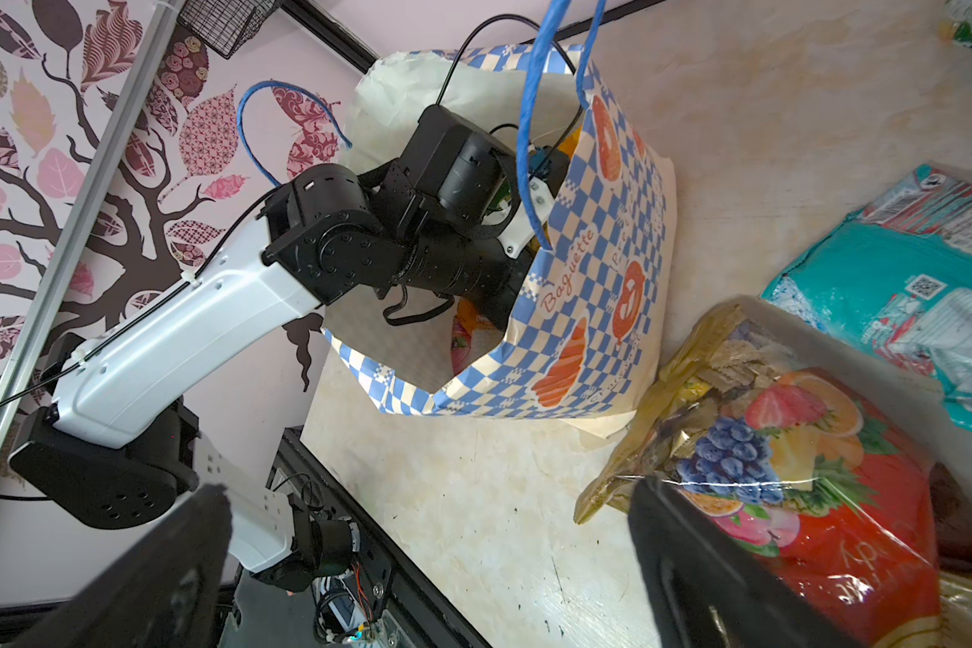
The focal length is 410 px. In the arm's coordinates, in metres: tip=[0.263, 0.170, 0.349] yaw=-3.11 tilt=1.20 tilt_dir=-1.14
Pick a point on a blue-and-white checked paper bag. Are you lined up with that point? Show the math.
Blue-and-white checked paper bag: pixel (612, 220)
Where the gripper would land if lowered vertically: (769, 542)
Offset right in the image ~ 0.009 m (measured in the arm's xy plane; from this camera angle, the point appears left of the landing spot)
Offset up in the image ~ 0.164 m
Image right, in the arm's axes = (cos(yaw), sin(yaw)) = (cos(-3.11), sin(-3.11)) = (-1.000, -0.032)
Image up, in the arm's axes = (-sin(yaw), cos(yaw)) = (0.032, -1.000)
Move = offset right * image right + offset up * image up = 0.009 * (-1.000, -0.032) + 0.164 * (0.032, -1.000) = (-0.004, -0.164) m
Target = tip + move = (0.263, 0.170) + (-0.004, -0.164) = (0.259, 0.006) m
Length of the move = sqrt((-0.004)**2 + (-0.164)**2) = 0.164 m
Lined up (within 0.02 m)? 0.164 >= 0.02, so no
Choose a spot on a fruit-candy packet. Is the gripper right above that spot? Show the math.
Fruit-candy packet: pixel (780, 451)
Where the gripper would land if lowered vertically: (769, 542)
Offset right in the image ~ 0.037 m
Offset up in the image ~ 0.041 m
Image right, in the arm's axes = (cos(yaw), sin(yaw)) = (cos(-3.11), sin(-3.11)) = (-1.000, -0.032)
Image up, in the arm's axes = (-sin(yaw), cos(yaw)) = (0.032, -1.000)
Move = offset right * image right + offset up * image up = 0.037 * (-1.000, -0.032) + 0.041 * (0.032, -1.000) = (-0.036, -0.042) m
Target = tip + move = (0.263, 0.170) + (-0.036, -0.042) = (0.227, 0.128) m
Length of the move = sqrt((-0.036)**2 + (-0.042)**2) = 0.055 m
Lined up (within 0.02 m)? 0.055 >= 0.02, so no
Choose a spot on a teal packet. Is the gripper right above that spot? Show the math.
Teal packet: pixel (916, 282)
Where the gripper would land if lowered vertically: (769, 542)
Offset right in the image ~ 0.132 m
Offset up in the image ~ 0.125 m
Image right, in the arm's axes = (cos(yaw), sin(yaw)) = (cos(-3.11), sin(-3.11)) = (-1.000, -0.032)
Image up, in the arm's axes = (-sin(yaw), cos(yaw)) = (0.032, -1.000)
Move = offset right * image right + offset up * image up = 0.132 * (-1.000, -0.032) + 0.125 * (0.032, -1.000) = (-0.128, -0.129) m
Target = tip + move = (0.263, 0.170) + (-0.128, -0.129) = (0.135, 0.041) m
Length of the move = sqrt((-0.128)**2 + (-0.129)**2) = 0.182 m
Lined up (within 0.02 m)? 0.182 >= 0.02, so no
